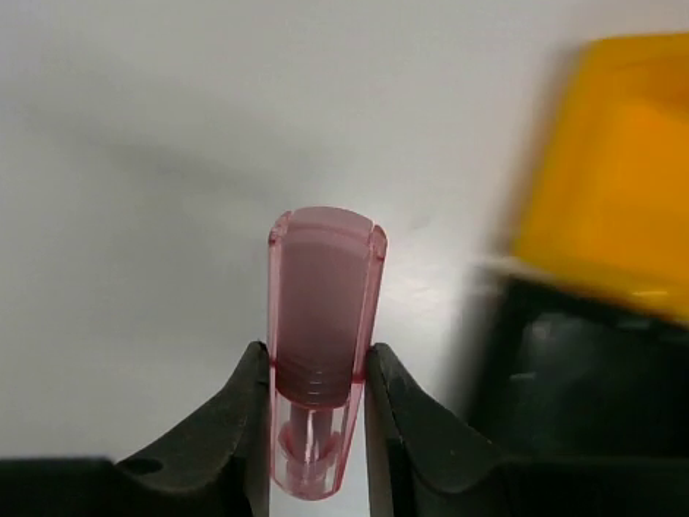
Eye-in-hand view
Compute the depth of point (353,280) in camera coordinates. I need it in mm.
130 millimetres.
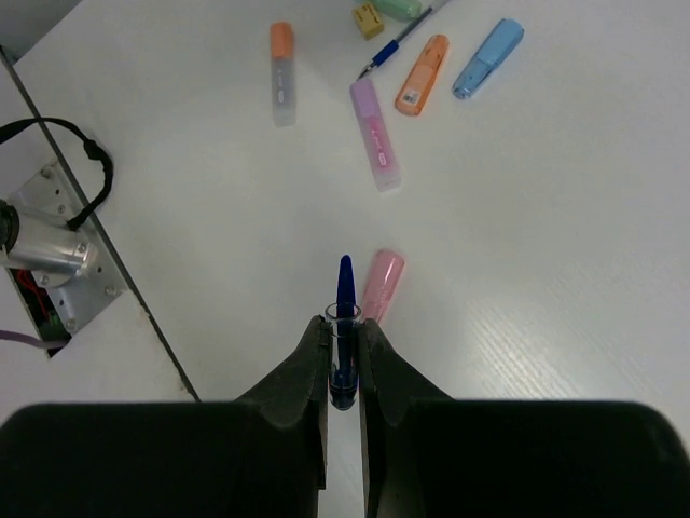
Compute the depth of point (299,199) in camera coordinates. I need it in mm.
433 millimetres.
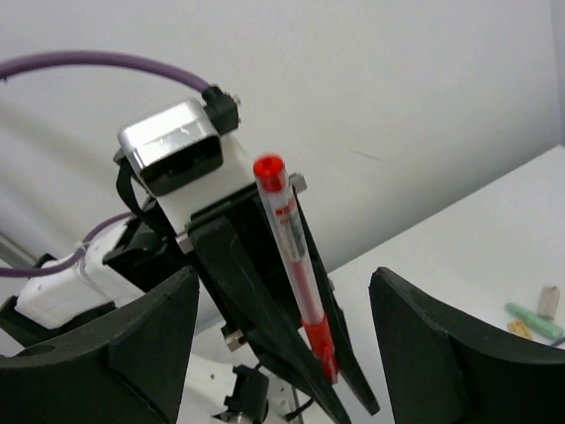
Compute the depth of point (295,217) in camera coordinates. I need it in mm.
112 millimetres.
